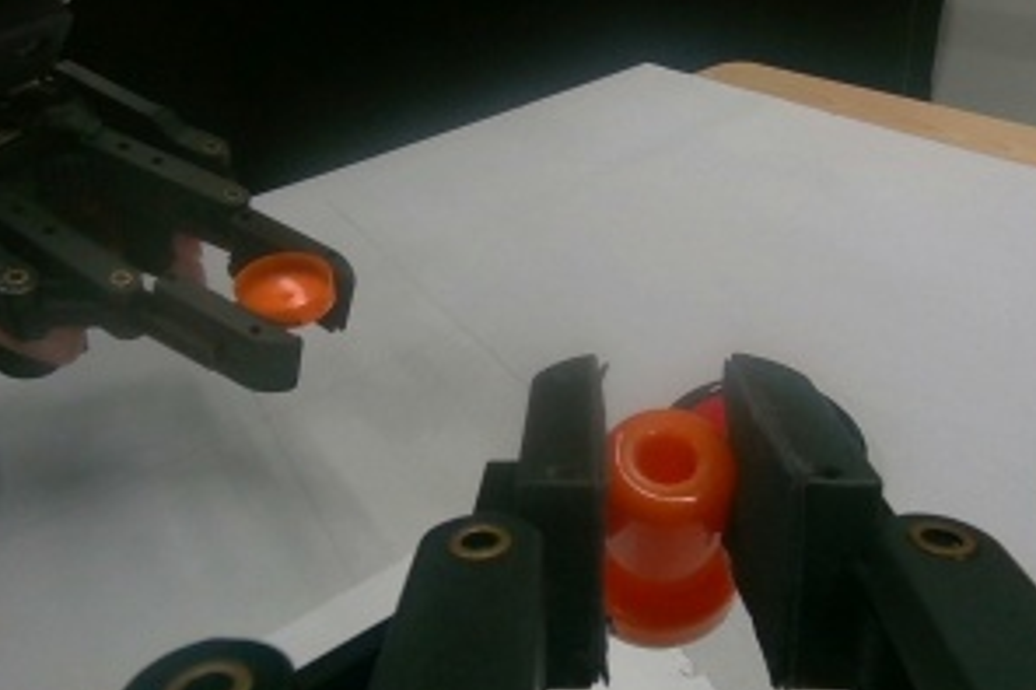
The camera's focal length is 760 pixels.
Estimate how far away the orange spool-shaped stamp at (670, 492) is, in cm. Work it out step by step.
Physical size ≈ 2.9 cm
Edge pixels: (670, 411), (670, 642)
Size in pixels = 642 - 411 = 231 px
Depth = focal length * physical size / size in pixels = 760 * 2.9 / 231 = 9.5 cm
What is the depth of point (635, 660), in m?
0.205
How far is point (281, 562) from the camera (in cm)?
24.9
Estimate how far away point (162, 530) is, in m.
0.268
